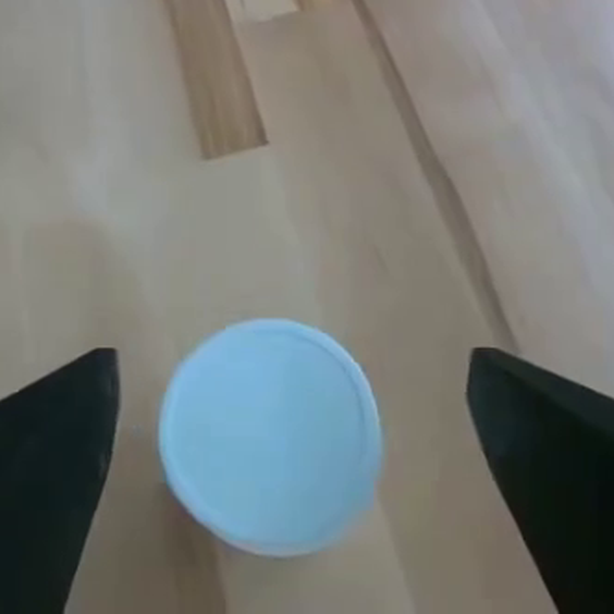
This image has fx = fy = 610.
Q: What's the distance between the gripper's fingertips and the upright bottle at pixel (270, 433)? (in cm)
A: 1.6 centimetres
